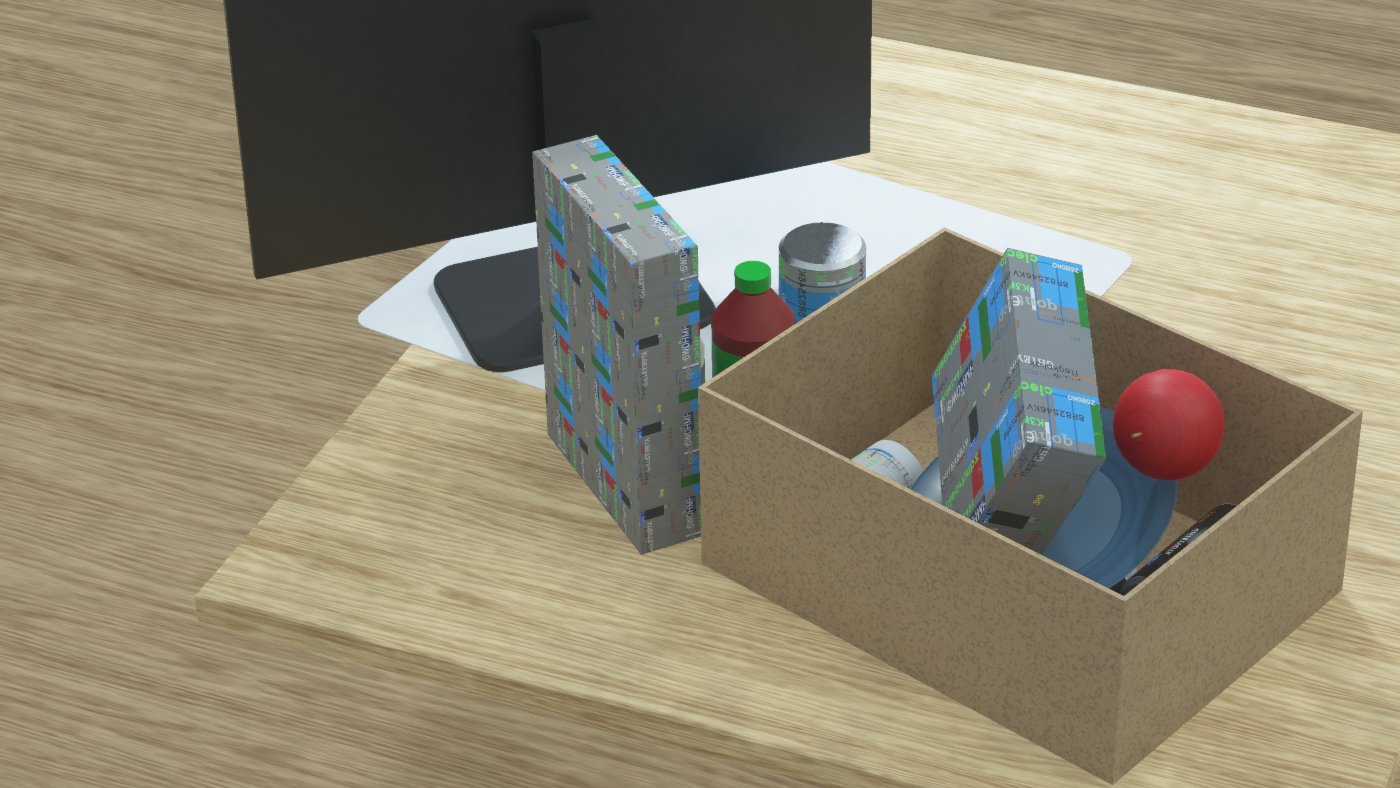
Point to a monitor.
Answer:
(502, 86)

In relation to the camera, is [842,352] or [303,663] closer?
[842,352]

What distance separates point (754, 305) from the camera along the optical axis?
2737 mm

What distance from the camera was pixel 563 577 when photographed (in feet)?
8.740

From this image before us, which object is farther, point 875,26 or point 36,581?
point 875,26

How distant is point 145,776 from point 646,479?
4.504ft

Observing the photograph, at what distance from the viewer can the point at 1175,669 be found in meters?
2.457

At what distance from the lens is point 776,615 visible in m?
2.620

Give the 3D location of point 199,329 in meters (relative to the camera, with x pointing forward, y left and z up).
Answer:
(4.575, 0.677, 0.087)

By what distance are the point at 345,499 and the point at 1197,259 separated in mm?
808

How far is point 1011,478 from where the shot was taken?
8.104 ft

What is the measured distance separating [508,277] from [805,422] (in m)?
0.411

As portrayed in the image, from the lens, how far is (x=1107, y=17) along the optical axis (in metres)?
5.240

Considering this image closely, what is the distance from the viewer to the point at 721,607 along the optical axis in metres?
2.629

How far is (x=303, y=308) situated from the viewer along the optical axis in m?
4.612

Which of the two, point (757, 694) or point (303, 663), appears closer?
point (757, 694)

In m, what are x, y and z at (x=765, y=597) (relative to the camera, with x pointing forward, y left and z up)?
(2.636, -0.051, -0.158)

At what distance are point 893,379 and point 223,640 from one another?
58.19 inches
